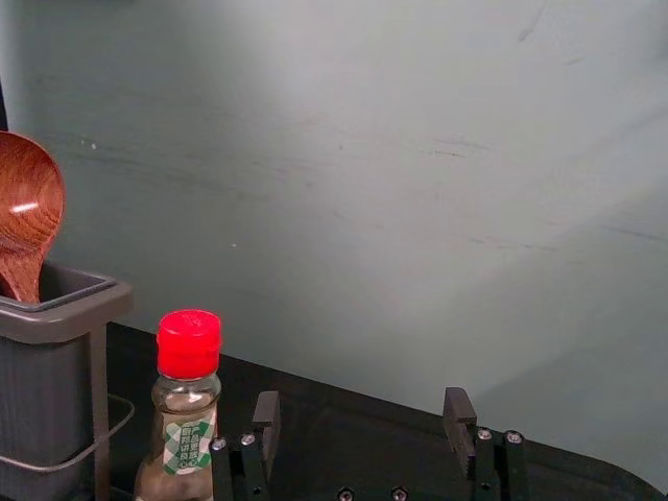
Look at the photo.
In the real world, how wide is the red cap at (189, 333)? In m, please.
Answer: 0.029
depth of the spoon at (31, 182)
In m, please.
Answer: 0.239
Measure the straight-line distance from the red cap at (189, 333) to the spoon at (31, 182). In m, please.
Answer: 0.142
